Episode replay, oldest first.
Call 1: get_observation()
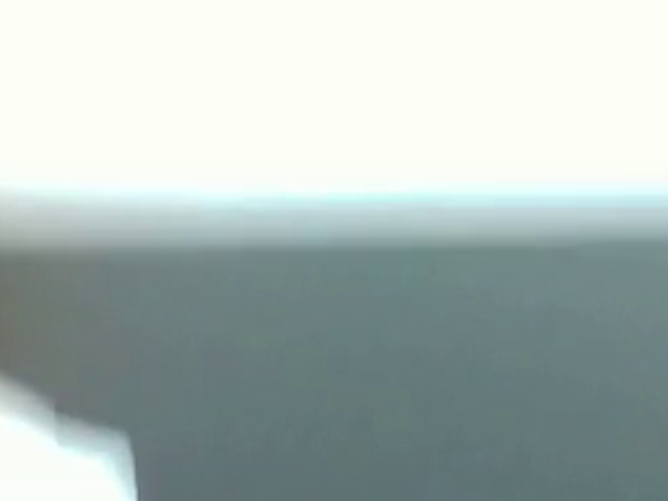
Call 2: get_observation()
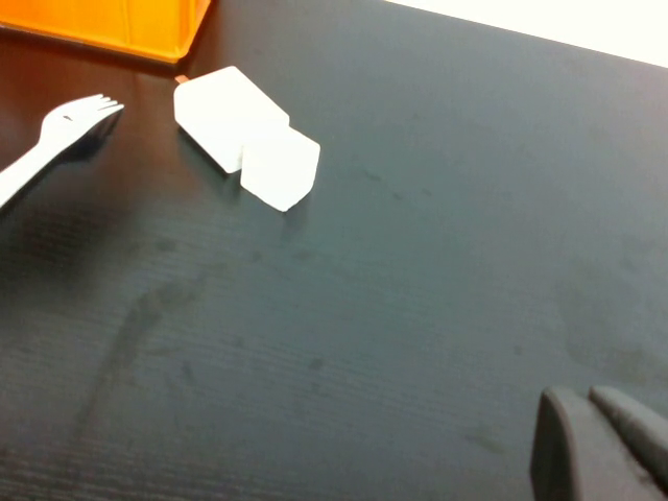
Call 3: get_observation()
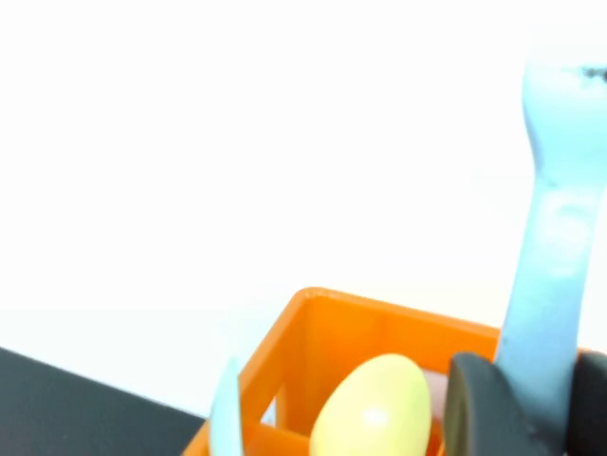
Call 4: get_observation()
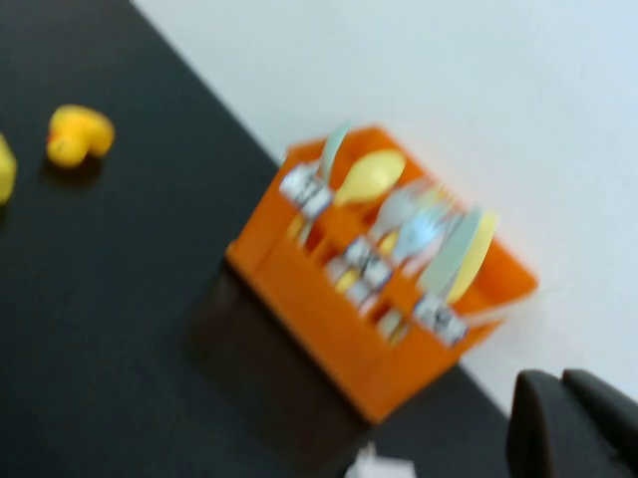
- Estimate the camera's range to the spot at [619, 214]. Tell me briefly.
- Approximately 0.473m.
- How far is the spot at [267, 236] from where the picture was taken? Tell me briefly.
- It's 0.483m away.
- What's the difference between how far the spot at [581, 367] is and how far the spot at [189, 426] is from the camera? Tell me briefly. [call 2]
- The spot at [581, 367] sits 0.056m further back.
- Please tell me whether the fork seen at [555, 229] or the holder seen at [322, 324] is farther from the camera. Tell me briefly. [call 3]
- The holder.
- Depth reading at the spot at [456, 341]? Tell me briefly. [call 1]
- About 0.520m from the camera.
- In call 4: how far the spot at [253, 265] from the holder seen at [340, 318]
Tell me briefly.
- 0.087m
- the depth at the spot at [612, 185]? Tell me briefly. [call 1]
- Close to 0.619m.
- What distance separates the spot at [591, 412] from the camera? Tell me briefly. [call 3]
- About 0.108m from the camera.
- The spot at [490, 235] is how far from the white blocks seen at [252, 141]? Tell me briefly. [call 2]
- Straight line: 0.149m.
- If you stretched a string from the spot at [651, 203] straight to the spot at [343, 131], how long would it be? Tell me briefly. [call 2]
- ~0.206m
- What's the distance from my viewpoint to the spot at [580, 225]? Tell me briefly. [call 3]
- Its depth is about 0.099m.
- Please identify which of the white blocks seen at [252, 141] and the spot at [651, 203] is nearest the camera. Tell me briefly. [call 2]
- Closer: the white blocks seen at [252, 141]
